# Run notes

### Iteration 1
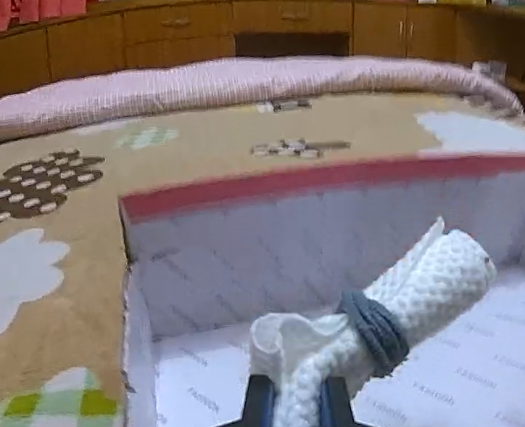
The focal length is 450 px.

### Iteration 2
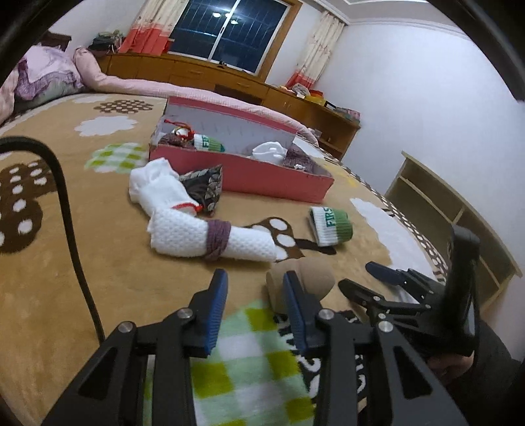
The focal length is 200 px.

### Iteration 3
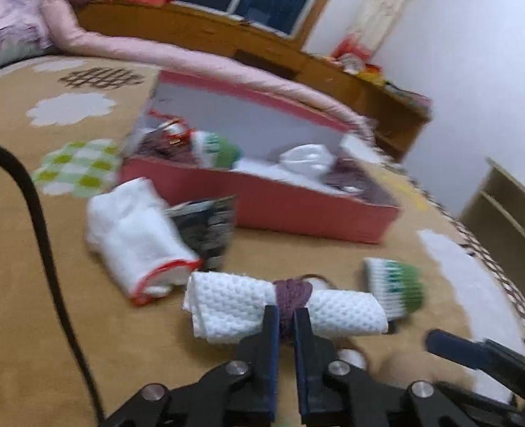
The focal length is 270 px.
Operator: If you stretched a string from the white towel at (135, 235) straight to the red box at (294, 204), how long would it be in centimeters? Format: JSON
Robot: {"estimate_cm": 13.0}
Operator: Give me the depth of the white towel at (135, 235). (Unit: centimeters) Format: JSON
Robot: {"estimate_cm": 14.5}
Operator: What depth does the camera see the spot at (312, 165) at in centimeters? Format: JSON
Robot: {"estimate_cm": 33.8}
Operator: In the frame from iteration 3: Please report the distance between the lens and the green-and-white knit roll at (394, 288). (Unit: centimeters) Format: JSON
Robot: {"estimate_cm": 19.4}
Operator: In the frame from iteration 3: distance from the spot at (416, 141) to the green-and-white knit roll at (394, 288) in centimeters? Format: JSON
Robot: {"estimate_cm": 209.8}
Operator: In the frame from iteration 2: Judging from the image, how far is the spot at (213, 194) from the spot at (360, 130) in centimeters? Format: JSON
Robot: {"estimate_cm": 219.4}
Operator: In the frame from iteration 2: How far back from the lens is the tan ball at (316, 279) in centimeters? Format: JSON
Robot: {"estimate_cm": 12.8}
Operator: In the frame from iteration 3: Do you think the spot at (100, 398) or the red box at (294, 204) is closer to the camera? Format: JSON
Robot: {"estimate": "spot at (100, 398)"}
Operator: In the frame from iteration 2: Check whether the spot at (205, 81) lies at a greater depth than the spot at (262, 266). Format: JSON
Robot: {"estimate": true}
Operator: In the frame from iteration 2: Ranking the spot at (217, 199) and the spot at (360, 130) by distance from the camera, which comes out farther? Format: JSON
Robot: {"estimate": "spot at (360, 130)"}
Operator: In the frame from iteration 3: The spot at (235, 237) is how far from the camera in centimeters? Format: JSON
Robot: {"estimate_cm": 21.2}
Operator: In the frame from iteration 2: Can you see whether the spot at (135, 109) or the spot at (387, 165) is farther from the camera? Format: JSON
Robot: {"estimate": "spot at (387, 165)"}
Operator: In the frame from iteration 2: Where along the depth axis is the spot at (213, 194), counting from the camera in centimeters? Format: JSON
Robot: {"estimate_cm": 19.7}
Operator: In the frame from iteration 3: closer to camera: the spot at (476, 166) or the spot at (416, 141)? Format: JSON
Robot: {"estimate": "spot at (476, 166)"}
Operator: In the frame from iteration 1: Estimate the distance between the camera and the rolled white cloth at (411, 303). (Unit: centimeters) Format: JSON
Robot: {"estimate_cm": 12.5}
